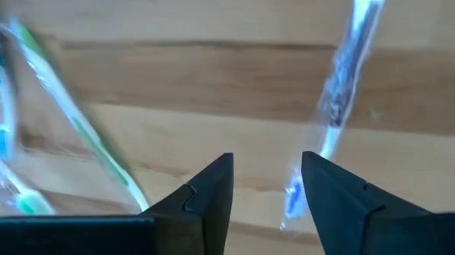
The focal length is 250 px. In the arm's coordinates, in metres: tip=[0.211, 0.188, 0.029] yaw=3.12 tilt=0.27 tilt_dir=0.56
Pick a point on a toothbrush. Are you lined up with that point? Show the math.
Toothbrush: at (33, 52)
Going straight down, the gripper lands at: (282, 116)
Offset right in the image ≈ -0.164 m
Offset up in the image ≈ 0.029 m
Image right, in the arm's axes = (cos(yaw), sin(yaw)) = (cos(3.12), sin(3.12)) = (-1.000, 0.022)
Image up, in the arm's axes = (-sin(yaw), cos(yaw)) = (-0.022, -1.000)
Move = offset right × image right + offset up × image up = -0.164 × (-1.000, 0.022) + 0.029 × (-0.022, -1.000) = (0.163, -0.033) m
Target = tip + move = (0.211, 0.188) + (0.163, -0.033) = (0.374, 0.155) m
Length of the move = √(0.163² + (-0.033)²) = 0.166 m
Lined up (within 0.02 m)? 0.166 ≥ 0.02, so no
